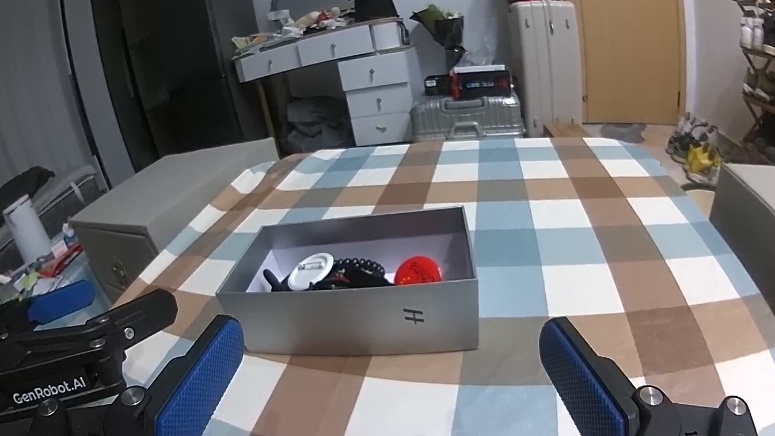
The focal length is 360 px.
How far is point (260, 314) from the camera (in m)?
0.232
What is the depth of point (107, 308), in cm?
68.2
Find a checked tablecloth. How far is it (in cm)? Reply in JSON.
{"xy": [557, 219], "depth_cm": 35.4}
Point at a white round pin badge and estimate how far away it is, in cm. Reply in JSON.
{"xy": [312, 271], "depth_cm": 27.4}
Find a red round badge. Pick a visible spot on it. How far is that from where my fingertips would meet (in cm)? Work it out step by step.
Where the fingertips would meet: pixel (396, 313), depth ~ 12.9 cm
Red round badge: pixel (417, 271), depth ~ 28.5 cm
Ahead = object depth - fingertip depth = 28.5 - 12.9 = 15.6 cm
Right of the fingertips ~ 1.9 cm
Down from the fingertips ~ 0.9 cm
Straight-line distance = sqrt(ahead**2 + right**2 + down**2) = sqrt(15.6**2 + 1.9**2 + 0.9**2) = 15.7 cm
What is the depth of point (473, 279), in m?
0.208
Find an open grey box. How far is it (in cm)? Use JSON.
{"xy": [361, 323], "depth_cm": 22.5}
